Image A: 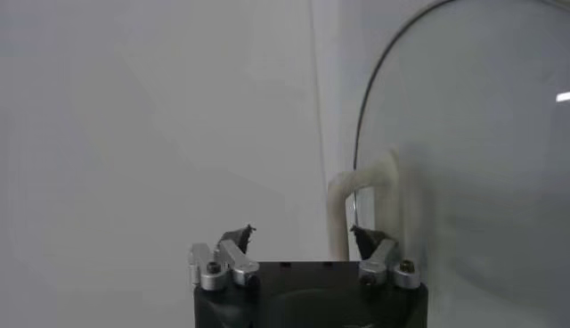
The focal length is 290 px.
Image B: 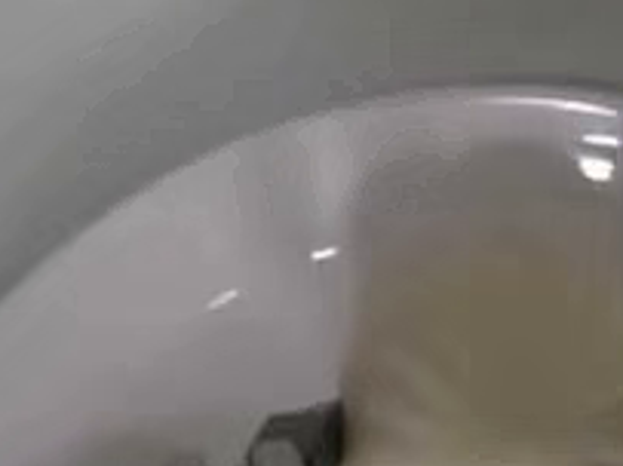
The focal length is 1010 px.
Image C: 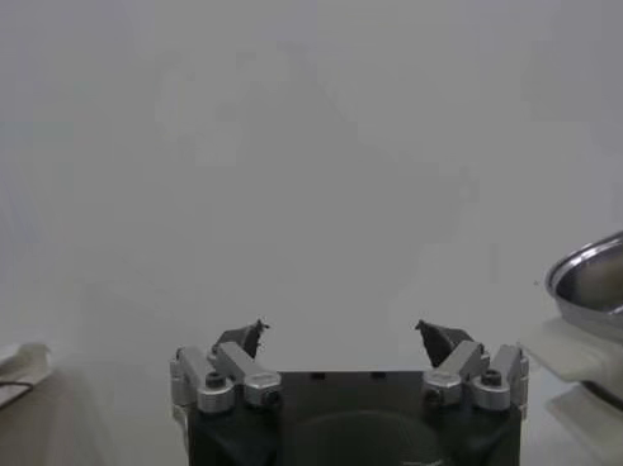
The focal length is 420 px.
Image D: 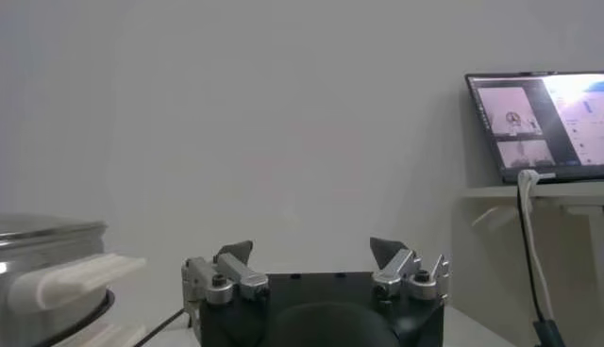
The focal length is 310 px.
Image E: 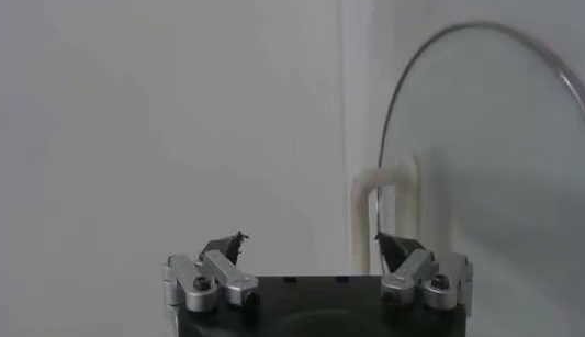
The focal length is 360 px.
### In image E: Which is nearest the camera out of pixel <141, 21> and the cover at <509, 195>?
The cover at <509, 195> is the nearer one.

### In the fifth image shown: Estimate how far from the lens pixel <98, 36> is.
It's 540 mm away.

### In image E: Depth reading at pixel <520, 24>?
About 189 mm.

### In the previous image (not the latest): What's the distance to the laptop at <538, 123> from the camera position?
Maybe 647 mm.

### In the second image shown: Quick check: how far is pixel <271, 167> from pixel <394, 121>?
The distance is about 31 mm.

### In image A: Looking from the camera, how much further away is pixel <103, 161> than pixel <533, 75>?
Roughly 359 mm.

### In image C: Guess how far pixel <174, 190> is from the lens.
Roughly 649 mm from the viewpoint.

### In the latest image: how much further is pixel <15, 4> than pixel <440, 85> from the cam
Pixel <15, 4> sits 246 mm further back.

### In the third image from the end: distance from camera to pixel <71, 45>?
Looks like 629 mm.

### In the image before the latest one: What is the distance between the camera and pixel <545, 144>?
Pixel <545, 144> sits about 628 mm away.

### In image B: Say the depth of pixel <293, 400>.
255 mm, roughly.

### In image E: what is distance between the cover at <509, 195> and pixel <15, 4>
Just about 668 mm.

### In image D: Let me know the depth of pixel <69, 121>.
593 mm from the camera.

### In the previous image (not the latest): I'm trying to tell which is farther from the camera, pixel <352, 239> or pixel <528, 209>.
Pixel <352, 239> is further.

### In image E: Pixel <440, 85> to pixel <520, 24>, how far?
Roughly 86 mm in a straight line.

